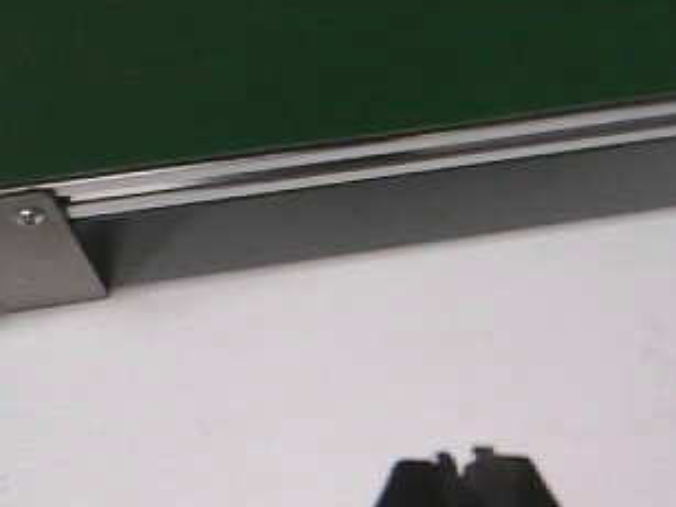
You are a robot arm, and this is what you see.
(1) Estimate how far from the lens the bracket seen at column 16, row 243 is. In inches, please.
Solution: Around 13.6 inches.
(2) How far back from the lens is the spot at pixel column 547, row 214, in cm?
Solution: Around 39.2 centimetres.
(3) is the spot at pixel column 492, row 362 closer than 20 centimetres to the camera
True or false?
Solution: False.
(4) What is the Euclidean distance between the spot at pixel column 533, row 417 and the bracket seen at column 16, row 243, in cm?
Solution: Around 17.3 centimetres.
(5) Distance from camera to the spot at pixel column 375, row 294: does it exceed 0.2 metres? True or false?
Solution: True.
